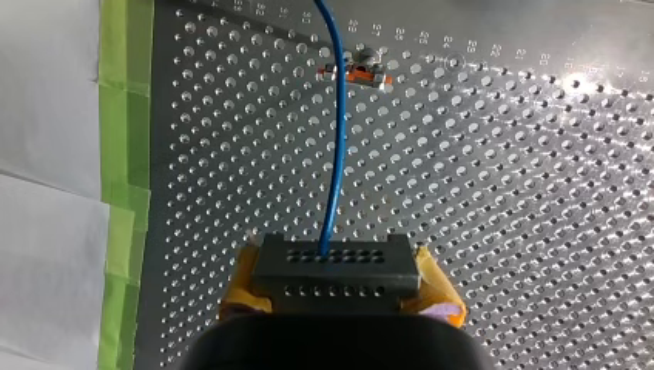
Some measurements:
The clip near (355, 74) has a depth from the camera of 9.8 inches.
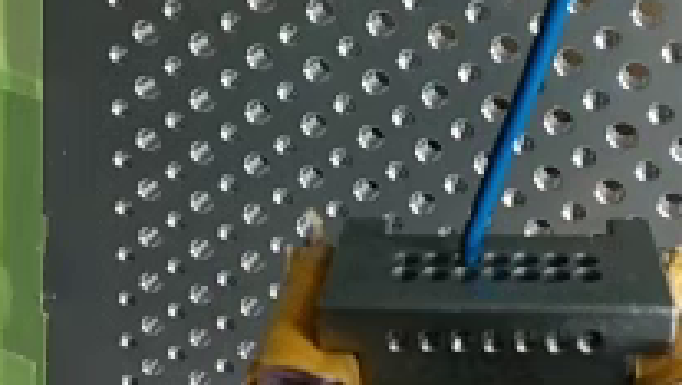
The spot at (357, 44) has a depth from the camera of 12.4 inches.
